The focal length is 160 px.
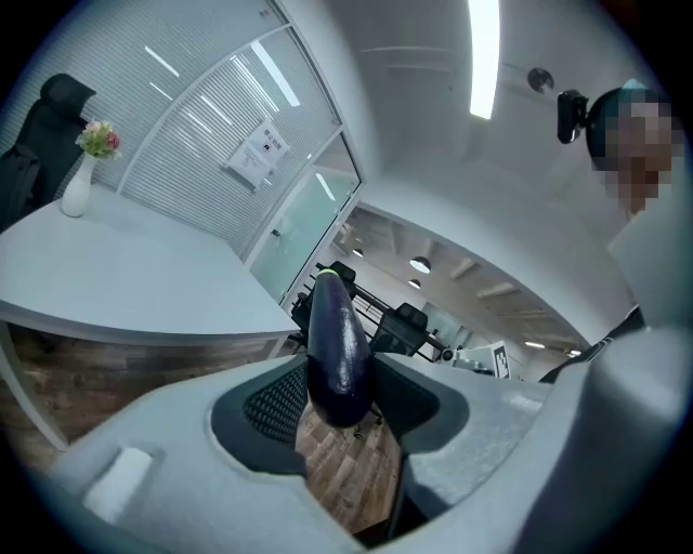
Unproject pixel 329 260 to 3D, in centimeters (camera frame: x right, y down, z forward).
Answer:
(-56.8, -55.4, 602.1)

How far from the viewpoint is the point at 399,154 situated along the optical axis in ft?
8.142

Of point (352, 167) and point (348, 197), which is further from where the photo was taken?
point (348, 197)

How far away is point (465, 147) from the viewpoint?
1787 mm

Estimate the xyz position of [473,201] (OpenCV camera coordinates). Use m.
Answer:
(1.878, -1.073, 1.908)

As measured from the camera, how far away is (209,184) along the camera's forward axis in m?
0.871

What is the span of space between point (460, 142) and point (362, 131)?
155.1 cm

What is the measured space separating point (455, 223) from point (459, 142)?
1349 mm

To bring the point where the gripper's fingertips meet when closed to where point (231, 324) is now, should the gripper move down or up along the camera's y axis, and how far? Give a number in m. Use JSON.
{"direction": "down", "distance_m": 0.099}

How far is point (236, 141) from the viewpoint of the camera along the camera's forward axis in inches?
33.18

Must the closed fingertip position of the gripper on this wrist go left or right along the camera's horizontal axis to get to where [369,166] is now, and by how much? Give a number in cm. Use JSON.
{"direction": "right", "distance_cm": 36.2}

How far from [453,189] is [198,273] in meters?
2.982

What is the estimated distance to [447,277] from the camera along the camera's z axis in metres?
5.997

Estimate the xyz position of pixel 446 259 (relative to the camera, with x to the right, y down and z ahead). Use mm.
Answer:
(3544, -558, 5159)

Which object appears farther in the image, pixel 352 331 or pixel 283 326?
pixel 283 326

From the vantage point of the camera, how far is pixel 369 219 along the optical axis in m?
5.775

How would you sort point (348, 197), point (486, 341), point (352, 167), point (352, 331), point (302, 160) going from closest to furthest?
point (352, 331) → point (302, 160) → point (352, 167) → point (348, 197) → point (486, 341)

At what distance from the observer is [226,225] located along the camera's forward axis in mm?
1141

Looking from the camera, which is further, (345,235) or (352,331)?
(345,235)

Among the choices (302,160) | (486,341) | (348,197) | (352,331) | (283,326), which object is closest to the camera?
(352,331)

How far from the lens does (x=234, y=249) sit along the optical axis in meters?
1.305

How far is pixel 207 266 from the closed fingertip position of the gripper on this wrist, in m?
0.825

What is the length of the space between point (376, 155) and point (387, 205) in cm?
80.5

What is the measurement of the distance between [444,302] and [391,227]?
370.9cm

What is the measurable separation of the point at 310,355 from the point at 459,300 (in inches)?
297.55

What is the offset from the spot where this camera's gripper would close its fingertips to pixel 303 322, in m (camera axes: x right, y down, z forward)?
(-0.456, 0.469, 1.600)

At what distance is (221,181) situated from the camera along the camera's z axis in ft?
3.044
